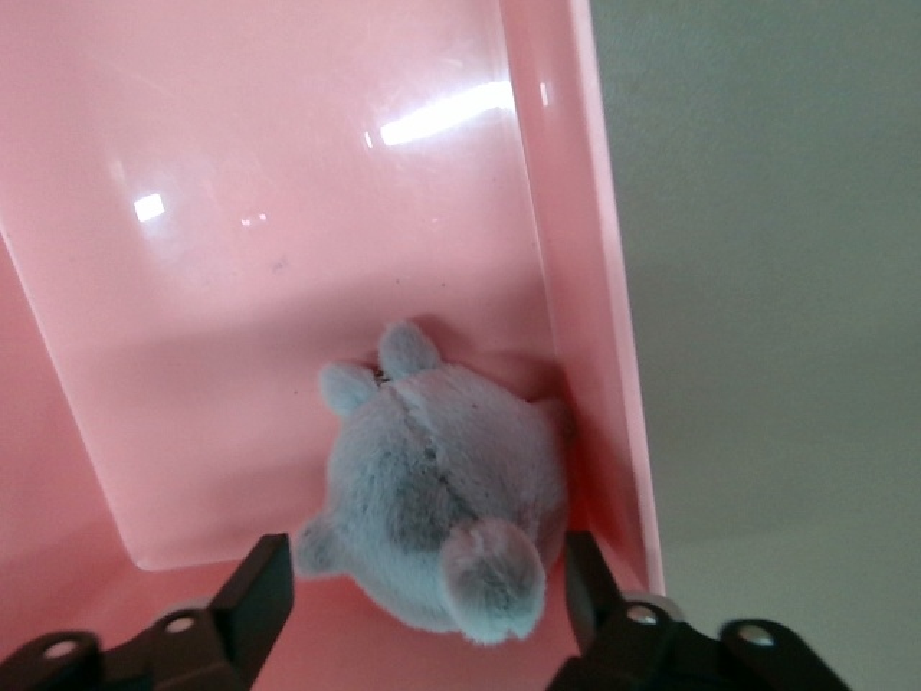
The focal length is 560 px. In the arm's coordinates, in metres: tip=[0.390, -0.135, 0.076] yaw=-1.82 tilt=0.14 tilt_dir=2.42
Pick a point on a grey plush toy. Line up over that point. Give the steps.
Grey plush toy: at (442, 517)
Where the gripper would land: (428, 541)
Gap right in the image ≈ 0.003 m
Gap up in the image ≈ 0.007 m
Image right, in the arm's axes = (cos(yaw), sin(yaw)) = (cos(-1.82), sin(-1.82)) = (-0.247, -0.969)
Image up, in the arm's axes = (-sin(yaw), cos(yaw)) = (0.969, -0.247)
Move = gap right × image right + gap up × image up = 0.003 × (-0.247, -0.969) + 0.007 × (0.969, -0.247) = (0.006, -0.005) m
New position = tip + move = (0.390, -0.135) + (0.006, -0.005) = (0.396, -0.140) m
Length of the move = √(0.006² + (-0.005)²) = 0.008 m
Lined up before moving (within 0.02 m)? 0.008 < 0.02, so yes
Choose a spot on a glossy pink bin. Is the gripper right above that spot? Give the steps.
Glossy pink bin: at (245, 186)
Where the gripper would land: (428, 541)
Gap right in the image ≈ -0.080 m
Gap up in the image ≈ 0.108 m
Image right, in the arm's axes = (cos(yaw), sin(yaw)) = (cos(-1.82), sin(-1.82)) = (-0.247, -0.969)
Image up, in the arm's axes = (-sin(yaw), cos(yaw)) = (0.969, -0.247)
Move = gap right × image right + gap up × image up = -0.080 × (-0.247, -0.969) + 0.108 × (0.969, -0.247) = (0.124, 0.051) m
New position = tip + move = (0.390, -0.135) + (0.124, 0.051) = (0.514, -0.084) m
Length of the move = √(0.124² + 0.051²) = 0.134 m
Lined up (within 0.02 m)? 0.134 ≥ 0.02, so no
